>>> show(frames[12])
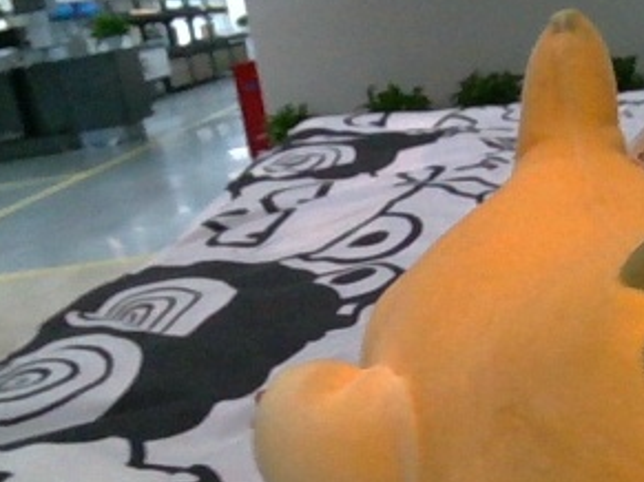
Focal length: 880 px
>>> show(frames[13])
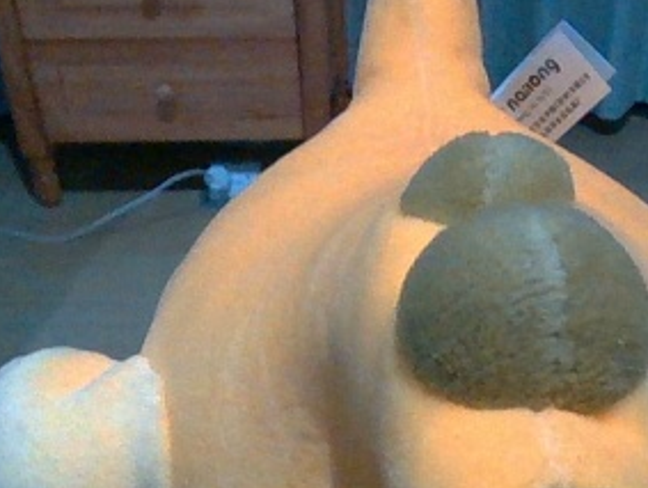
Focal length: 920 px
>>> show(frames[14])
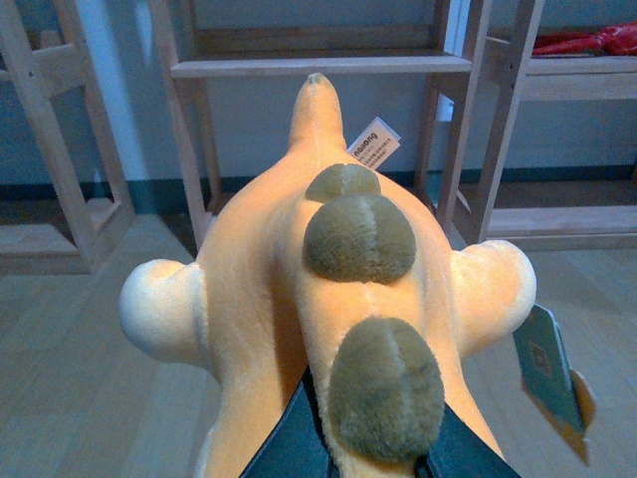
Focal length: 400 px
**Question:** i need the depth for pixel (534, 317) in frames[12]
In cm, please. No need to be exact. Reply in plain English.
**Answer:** Pixel (534, 317) in frames[12] sits about 17 cm away.

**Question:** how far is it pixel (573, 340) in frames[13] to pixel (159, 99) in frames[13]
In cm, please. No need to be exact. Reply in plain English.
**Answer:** Somewhere around 142 cm.

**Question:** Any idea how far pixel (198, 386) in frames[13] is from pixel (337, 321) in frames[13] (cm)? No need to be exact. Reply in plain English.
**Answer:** Estimated: 5 cm.

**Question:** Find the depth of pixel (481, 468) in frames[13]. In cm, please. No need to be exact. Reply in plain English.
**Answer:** I'd say 7 cm.

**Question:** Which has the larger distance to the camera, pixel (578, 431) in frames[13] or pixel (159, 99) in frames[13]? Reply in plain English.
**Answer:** Pixel (159, 99) in frames[13] sits farther back.

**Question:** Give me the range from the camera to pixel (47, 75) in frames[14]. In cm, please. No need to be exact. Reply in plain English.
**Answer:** The depth is 85 cm.

